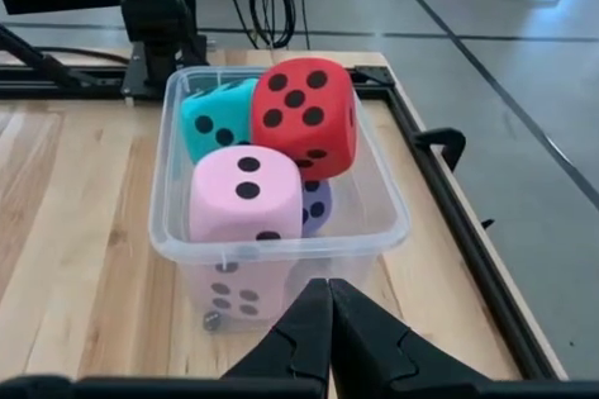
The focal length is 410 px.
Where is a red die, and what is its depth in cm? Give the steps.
Location: (305, 109)
Edge pixels: (303, 57), (303, 179)
Apparent size = 179 - 57 = 122 px
Physical size ≈ 9.8 cm
Distance from the camera = focal length * physical size / apparent size = 410 * 9.8 / 122 = 32.9 cm
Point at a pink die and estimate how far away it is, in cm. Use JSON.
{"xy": [247, 195], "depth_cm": 28.5}
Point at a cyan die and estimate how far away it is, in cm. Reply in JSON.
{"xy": [215, 119], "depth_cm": 37.6}
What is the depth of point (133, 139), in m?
0.581
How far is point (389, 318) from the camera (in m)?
0.080
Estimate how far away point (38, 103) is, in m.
0.622
